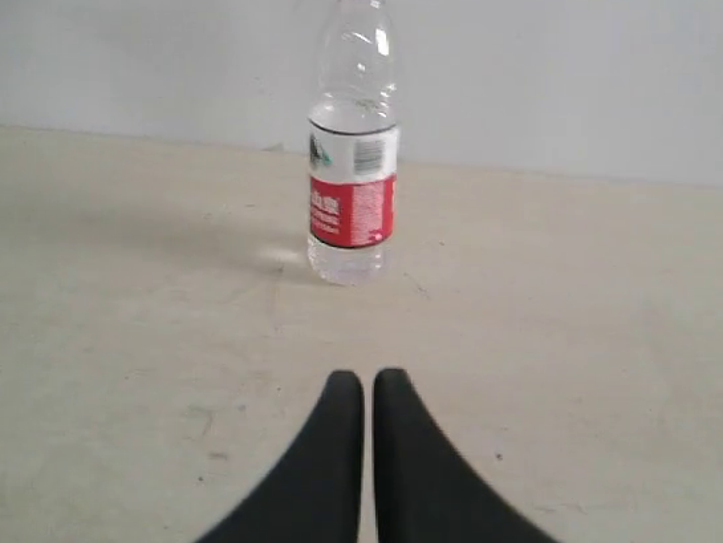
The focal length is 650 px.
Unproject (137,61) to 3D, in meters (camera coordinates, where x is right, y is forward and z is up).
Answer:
(-0.228, 0.664, 0.214)

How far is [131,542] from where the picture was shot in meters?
0.319

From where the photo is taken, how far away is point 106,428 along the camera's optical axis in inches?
14.86

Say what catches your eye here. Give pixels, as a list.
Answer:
- water bottle [352, 128]

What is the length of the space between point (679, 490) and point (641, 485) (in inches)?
0.74

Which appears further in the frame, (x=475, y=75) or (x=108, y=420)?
(x=475, y=75)

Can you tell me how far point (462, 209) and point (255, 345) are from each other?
0.810 feet

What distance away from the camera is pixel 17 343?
17.20 inches

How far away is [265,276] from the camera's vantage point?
500 millimetres

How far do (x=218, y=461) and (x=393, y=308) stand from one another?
16.5 cm

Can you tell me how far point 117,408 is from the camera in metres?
0.390

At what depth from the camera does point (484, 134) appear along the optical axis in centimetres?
63.2

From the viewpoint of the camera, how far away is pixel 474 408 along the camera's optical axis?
387 millimetres

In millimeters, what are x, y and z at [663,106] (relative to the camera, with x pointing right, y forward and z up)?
(272, 581, 148)

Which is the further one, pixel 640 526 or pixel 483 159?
pixel 483 159

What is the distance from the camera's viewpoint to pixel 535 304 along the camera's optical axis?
47.1 centimetres

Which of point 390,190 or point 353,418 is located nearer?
point 353,418

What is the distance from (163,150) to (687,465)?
1.847ft
